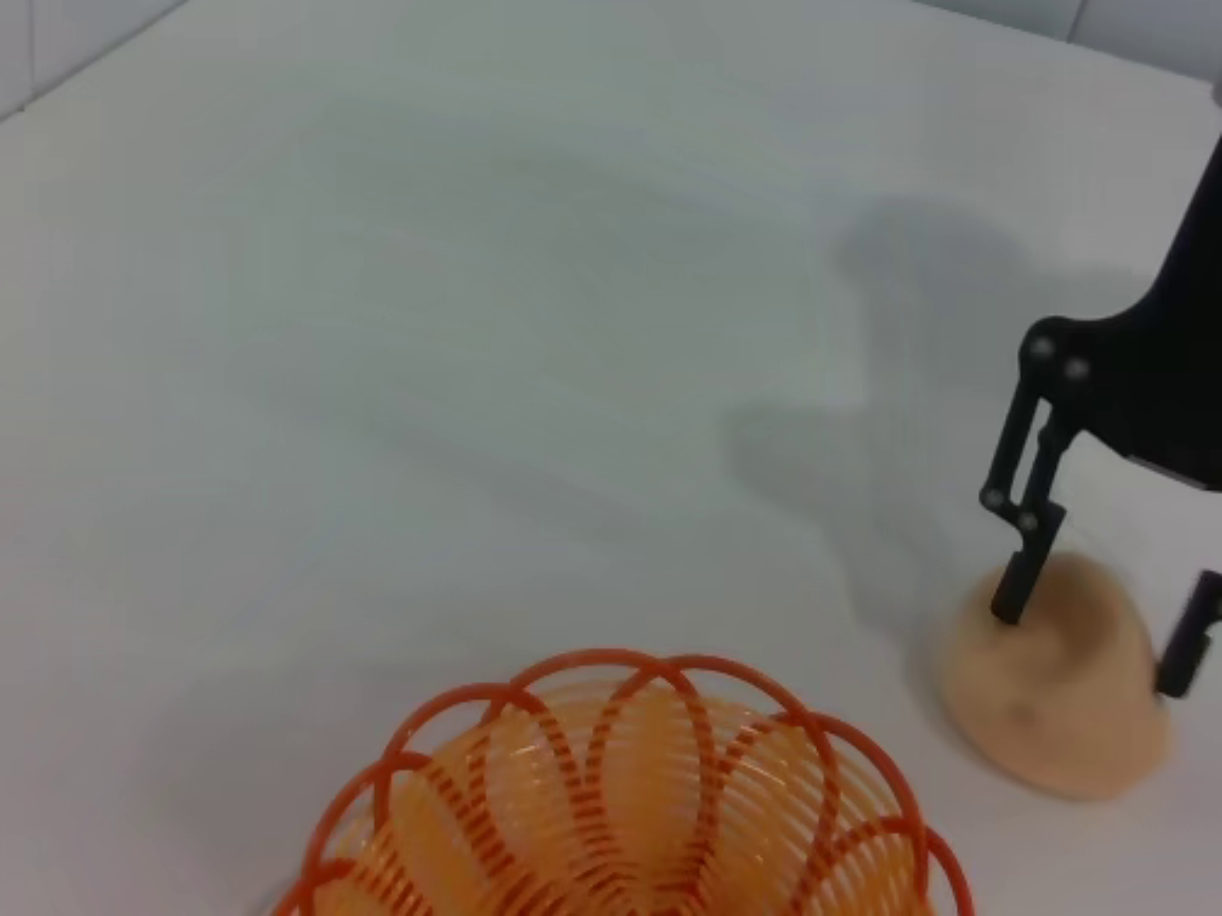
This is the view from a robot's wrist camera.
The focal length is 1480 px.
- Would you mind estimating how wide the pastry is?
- 56 mm
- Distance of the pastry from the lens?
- 391 mm
